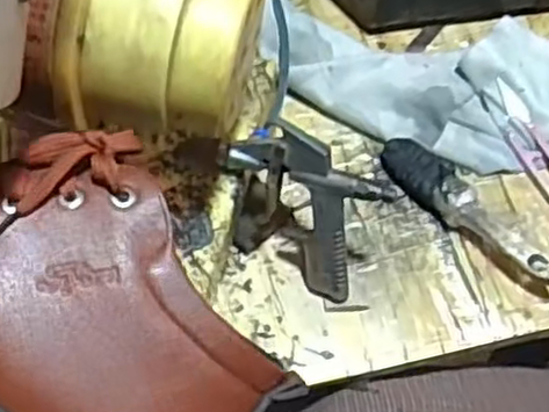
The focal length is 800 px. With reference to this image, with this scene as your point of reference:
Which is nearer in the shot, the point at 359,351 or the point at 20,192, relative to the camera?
the point at 20,192

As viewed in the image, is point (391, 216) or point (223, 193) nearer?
point (223, 193)

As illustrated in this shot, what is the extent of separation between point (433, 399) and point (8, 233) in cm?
31.5

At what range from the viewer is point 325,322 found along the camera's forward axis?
529 mm

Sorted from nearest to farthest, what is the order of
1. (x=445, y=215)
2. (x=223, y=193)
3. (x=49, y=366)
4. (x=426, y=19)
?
(x=49, y=366) < (x=223, y=193) < (x=445, y=215) < (x=426, y=19)

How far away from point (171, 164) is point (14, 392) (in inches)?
8.83

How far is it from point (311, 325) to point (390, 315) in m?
0.054

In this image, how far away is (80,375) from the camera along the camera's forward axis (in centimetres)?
32.2

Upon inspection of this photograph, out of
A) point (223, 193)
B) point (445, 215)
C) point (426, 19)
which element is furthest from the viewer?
point (426, 19)

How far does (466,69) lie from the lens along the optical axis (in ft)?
2.038

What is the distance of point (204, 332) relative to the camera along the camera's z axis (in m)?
0.337

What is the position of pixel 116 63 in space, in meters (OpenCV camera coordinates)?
(-0.077, -0.070, 0.386)

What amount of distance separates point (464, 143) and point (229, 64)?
267mm

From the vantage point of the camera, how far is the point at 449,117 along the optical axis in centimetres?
59.8

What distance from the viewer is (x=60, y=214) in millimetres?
336

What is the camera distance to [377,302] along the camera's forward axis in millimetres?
537

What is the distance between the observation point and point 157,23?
379 millimetres

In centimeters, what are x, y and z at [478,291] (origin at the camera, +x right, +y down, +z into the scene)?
(13.8, 5.8, 54.7)

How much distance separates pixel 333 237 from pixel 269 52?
17.2 cm

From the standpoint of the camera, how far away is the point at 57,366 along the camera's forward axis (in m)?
0.321

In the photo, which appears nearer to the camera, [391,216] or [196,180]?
[196,180]

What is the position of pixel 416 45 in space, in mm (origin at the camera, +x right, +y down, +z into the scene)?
(111, -126, 638)

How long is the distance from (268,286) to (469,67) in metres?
0.236
